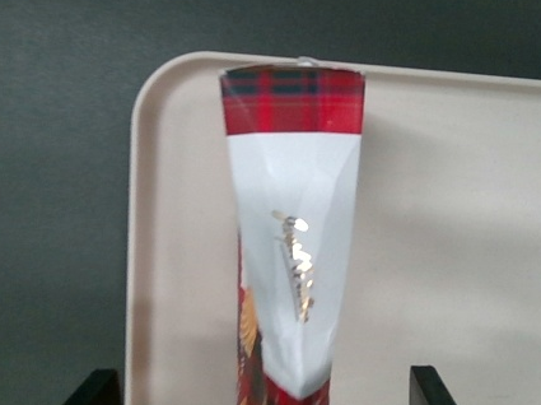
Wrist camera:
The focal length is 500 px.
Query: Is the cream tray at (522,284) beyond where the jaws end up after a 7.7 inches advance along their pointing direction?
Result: no
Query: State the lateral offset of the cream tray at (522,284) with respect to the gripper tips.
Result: 5.1 inches to the right
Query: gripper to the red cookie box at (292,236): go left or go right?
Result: right
